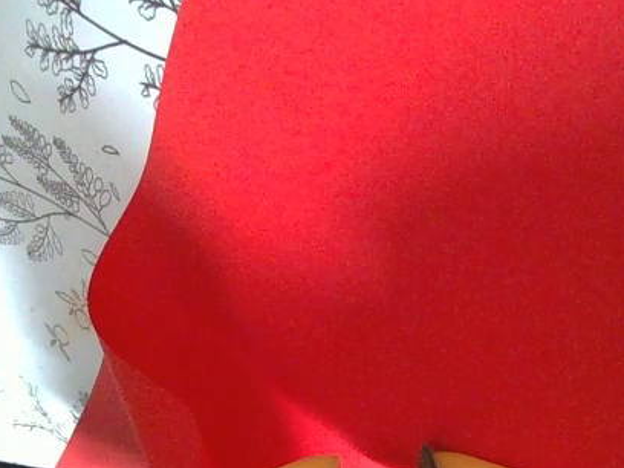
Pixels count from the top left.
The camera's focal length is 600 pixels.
Q1. Depth ordering question: point <216, 390> in front of point <250, 68> relative to the camera? (yes/no)
A1. no

Q2. Depth ordering question: point <346, 317> in front of point <193, 331> relative to the camera? (yes/no)
A2. yes

Q3. Depth ordering question: point <126, 337> in front of point <516, 416> relative to the camera? (yes/no)
A3. no

Q4. Let me know the depth of point <115, 323>. Reply in plain English.
A4. Roughly 13.3 centimeters.

Q5. Point <516, 416> to point <346, 317>, how far? Reply in plain English.
A5. Just about 2.9 centimeters.

